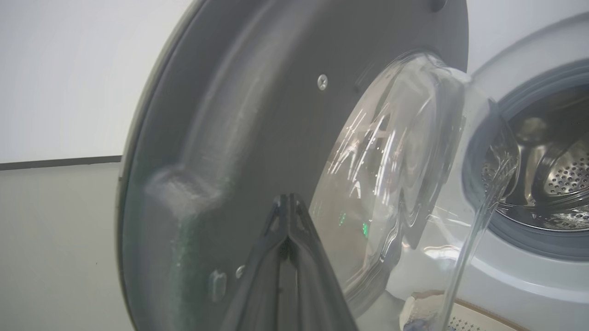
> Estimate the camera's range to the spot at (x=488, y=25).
312 millimeters
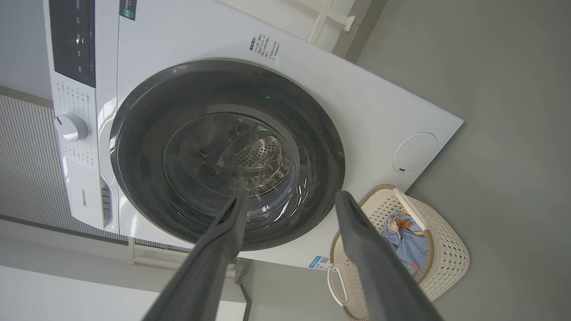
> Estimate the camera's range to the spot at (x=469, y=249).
405 millimeters
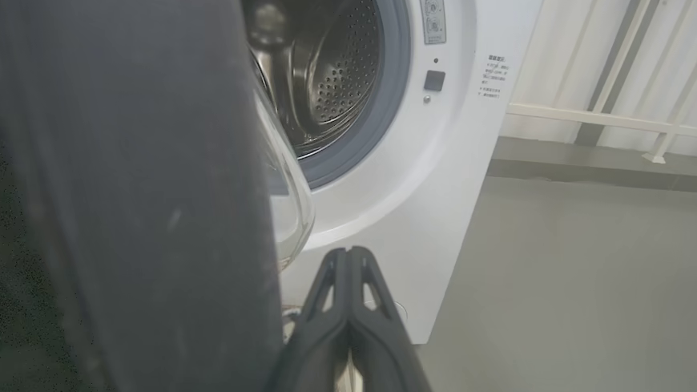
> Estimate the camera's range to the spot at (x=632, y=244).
1080 millimeters
